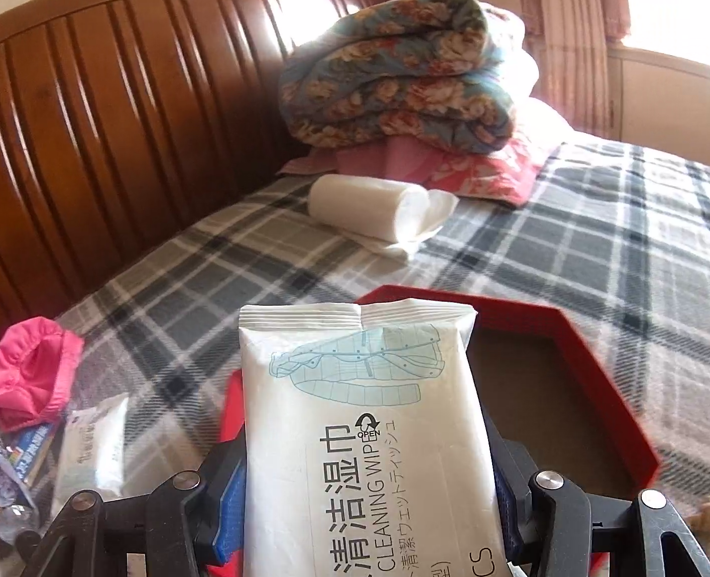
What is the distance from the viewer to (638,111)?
3.659ft

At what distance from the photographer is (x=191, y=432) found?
0.270 metres

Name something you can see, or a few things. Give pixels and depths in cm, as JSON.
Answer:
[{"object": "wipes pack", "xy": [364, 449], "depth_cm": 7.2}, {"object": "red box", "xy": [615, 398], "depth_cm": 18.9}]

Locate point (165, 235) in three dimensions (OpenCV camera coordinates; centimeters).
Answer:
(-32.9, -9.3, 59.0)

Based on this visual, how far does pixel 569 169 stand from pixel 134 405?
75.7 cm

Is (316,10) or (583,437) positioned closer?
(583,437)

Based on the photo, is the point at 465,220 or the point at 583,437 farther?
the point at 465,220

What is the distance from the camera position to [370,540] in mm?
59

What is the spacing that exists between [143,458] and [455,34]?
1.954ft

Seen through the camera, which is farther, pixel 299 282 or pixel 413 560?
pixel 299 282

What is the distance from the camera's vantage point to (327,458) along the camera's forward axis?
0.234ft

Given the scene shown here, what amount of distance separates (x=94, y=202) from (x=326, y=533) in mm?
611

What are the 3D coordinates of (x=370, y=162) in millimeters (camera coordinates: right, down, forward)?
(26, -213, 614)

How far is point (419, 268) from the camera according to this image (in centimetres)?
39.8

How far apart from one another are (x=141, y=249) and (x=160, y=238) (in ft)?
0.133

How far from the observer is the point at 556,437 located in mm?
206

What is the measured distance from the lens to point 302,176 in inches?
27.66

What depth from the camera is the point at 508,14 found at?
68.8cm
